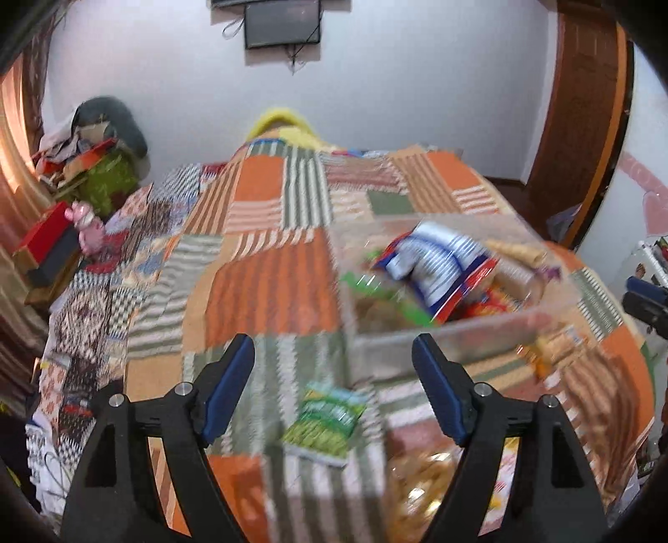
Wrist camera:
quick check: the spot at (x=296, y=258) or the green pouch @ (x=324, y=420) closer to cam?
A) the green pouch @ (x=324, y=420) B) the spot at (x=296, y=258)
A) the green pouch @ (x=324, y=420)
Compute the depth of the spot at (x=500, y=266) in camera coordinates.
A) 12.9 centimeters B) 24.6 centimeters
B) 24.6 centimeters
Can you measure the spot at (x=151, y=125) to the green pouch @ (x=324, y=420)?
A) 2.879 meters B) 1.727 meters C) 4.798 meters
B) 1.727 meters
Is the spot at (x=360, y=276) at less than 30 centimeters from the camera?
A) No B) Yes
B) Yes
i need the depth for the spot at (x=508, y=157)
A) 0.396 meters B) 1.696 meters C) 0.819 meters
B) 1.696 meters
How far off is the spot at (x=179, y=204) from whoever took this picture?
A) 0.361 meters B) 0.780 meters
B) 0.780 meters
